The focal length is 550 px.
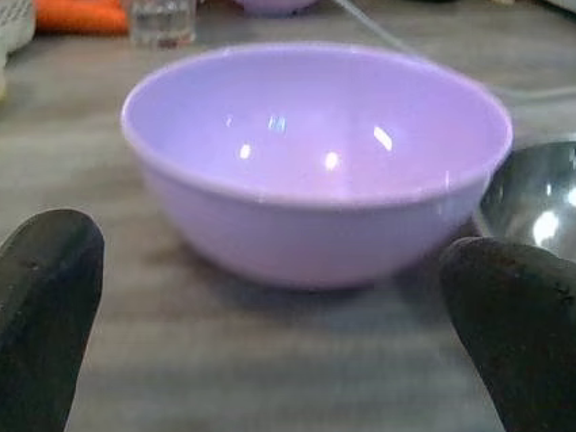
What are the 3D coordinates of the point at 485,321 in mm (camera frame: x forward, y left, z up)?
(94, -33, -18)

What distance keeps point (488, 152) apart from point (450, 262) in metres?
0.11

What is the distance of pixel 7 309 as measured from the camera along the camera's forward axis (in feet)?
0.21

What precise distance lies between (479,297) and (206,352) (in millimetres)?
112

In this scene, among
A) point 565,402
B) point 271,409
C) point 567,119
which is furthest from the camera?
point 567,119

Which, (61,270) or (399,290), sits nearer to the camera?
(61,270)

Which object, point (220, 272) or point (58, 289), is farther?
point (220, 272)

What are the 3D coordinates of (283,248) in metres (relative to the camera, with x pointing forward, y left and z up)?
(0.175, 0.001, -0.010)

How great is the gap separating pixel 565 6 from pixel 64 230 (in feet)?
2.02

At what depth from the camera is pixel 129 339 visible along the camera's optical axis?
0.616ft

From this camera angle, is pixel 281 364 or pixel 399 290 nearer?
pixel 281 364

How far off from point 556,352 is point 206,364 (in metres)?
0.13

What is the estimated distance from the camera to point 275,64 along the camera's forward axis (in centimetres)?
26.1

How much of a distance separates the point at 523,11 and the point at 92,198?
526 millimetres

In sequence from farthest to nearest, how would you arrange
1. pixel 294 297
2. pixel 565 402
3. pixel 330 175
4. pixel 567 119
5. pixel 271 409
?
1. pixel 567 119
2. pixel 330 175
3. pixel 294 297
4. pixel 271 409
5. pixel 565 402

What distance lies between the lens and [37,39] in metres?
0.47

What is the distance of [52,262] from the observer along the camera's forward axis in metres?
0.08

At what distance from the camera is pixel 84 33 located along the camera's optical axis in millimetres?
488

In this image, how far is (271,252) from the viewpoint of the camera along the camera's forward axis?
7.04 inches

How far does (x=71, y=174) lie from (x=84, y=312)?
21.1 cm

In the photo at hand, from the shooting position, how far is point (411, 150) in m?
0.25

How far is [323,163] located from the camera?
0.849ft

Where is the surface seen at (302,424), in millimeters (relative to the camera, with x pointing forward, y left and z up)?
(165, -4, -62)
